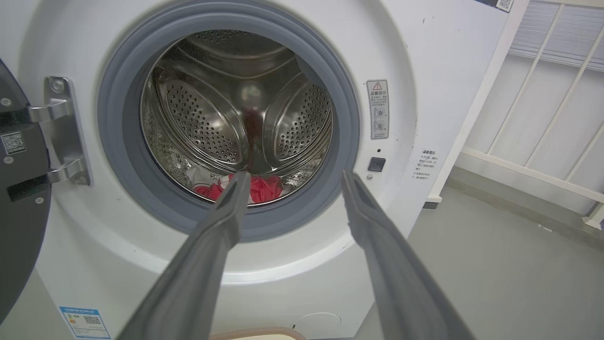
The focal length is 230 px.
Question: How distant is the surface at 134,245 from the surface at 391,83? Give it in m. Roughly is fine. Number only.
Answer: 0.45

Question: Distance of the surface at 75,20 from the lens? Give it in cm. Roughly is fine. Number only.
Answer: 23

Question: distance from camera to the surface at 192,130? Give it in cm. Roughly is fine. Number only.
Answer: 68

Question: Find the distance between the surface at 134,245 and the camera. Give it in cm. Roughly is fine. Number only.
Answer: 36

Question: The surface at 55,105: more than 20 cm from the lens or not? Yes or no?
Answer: yes

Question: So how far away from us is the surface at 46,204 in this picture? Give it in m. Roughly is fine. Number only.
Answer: 0.26

